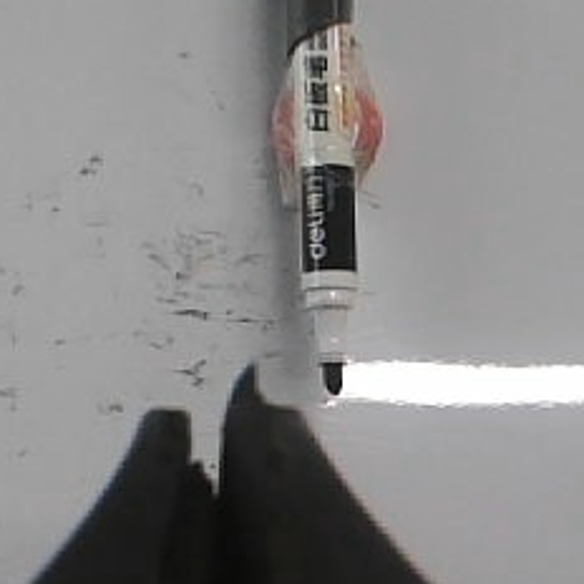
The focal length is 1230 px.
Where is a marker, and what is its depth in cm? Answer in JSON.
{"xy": [323, 122], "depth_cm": 31.7}
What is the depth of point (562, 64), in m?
0.35
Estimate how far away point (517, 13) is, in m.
0.35
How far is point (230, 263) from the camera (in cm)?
34.0
